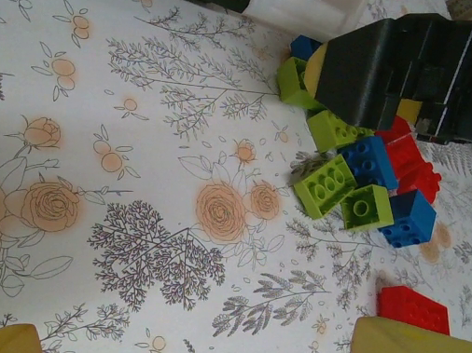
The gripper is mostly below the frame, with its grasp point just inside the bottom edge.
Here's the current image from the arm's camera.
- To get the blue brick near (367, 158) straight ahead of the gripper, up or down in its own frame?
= down
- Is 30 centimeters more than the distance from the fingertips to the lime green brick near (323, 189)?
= yes
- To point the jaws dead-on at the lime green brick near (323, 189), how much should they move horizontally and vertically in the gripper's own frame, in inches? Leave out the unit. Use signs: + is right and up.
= [4.0, -1.5]
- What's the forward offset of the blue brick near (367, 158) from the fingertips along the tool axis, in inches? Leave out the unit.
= 8.9
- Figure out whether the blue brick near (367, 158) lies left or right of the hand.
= right
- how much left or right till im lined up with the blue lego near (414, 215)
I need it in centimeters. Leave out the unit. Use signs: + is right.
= 19.0
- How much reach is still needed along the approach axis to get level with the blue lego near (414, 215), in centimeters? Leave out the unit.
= 20.4
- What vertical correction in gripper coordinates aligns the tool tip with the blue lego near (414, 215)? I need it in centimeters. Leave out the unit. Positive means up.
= -6.9
